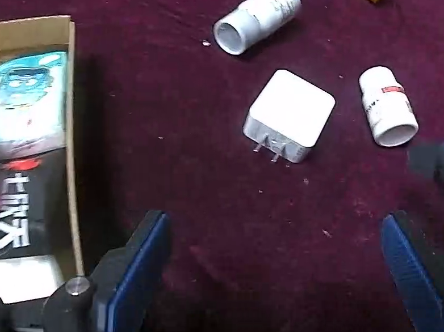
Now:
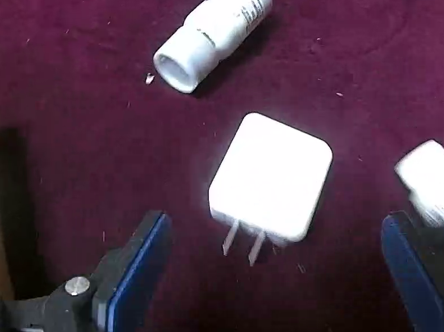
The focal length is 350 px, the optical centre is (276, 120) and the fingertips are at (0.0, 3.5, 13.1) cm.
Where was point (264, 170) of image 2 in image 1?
[289, 101]
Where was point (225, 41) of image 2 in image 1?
[266, 24]
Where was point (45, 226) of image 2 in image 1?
[115, 123]
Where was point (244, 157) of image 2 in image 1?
[277, 91]
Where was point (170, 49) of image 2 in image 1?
[226, 21]
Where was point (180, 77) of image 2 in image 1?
[231, 43]
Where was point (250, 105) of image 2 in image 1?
[280, 66]
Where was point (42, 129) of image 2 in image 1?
[116, 62]
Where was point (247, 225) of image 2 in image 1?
[273, 135]
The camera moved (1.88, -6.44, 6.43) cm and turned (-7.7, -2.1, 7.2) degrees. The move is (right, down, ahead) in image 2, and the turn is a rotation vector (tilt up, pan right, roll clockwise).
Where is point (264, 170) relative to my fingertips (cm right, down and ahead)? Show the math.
Match in image 1: (289, 101)
Lens distortion: small
With the camera's turn undone = (289, 101) rotated by (7.7, 2.1, -7.2) degrees = (297, 51)
Shift in y = 51 - 170 = -119 px
Pixels from centre = 51 - 120 = -69 px
Depth = (focal length · move down - pixels from centre · move ahead) / shift = (350 · (-6.44) - (-69) · 6.43) / (-119) = (-2254 - (-443.67)) / (-119) = -1810.33 / (-119) = 15.2 cm
Right of the camera = (x - centre x) · depth / focal length = (264 - 276) · 15.2 / 350 = -0.5 cm
Down from the camera = (y - centre y) · depth / focal length = (170 - 120) · 15.2 / 350 = 2.2 cm
Offset = (right, down, depth) - fingertips = (-0.5, 2.2, 15.2) - (0.0, 3.5, 13.1) = (-0.5, -1.3, 2.1) cm
Between the fingers? no
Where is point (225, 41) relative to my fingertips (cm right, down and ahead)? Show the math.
Match in image 1: (266, 24)
Lens distortion: small
With the camera's turn undone = (266, 24) rotated by (7.7, 2.1, -7.2) degrees = (263, -27)
Shift in y = -27 - 41 = -68 px
Pixels from centre = -27 - 120 = -147 px
Depth = (focal length · move down - pixels from centre · move ahead) / shift = (350 · (-6.44) - (-147) · 6.43) / (-68) = (-2254 - (-945.21)) / (-68) = -1308.79 / (-68) = 19.2 cm
Right of the camera ≈ -2.9 cm
Down from the camera ≈ -4.5 cm
Offset = (right, down, depth) - fingertips = (-2.9, -4.5, 19.2) - (0.0, 3.5, 13.1) = (-2.9, -8.0, 6.1) cm
Between the fingers? no
